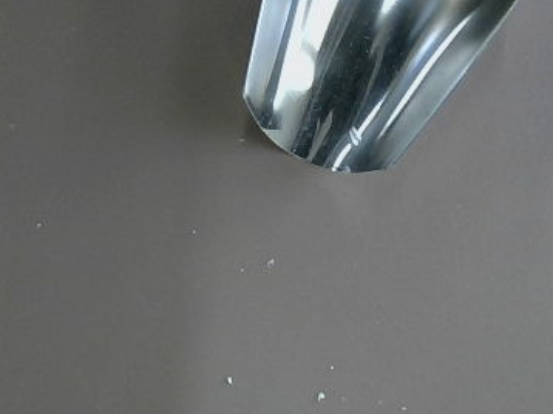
Measured from the camera, the point at x=331, y=71 is 29.0 cm away.
The image puts the point at x=278, y=294 at a depth of 31.4 cm.
The point at x=30, y=25 sits 31.1 cm from the camera.
The camera is separated from the point at x=485, y=241 by 31.1 cm.
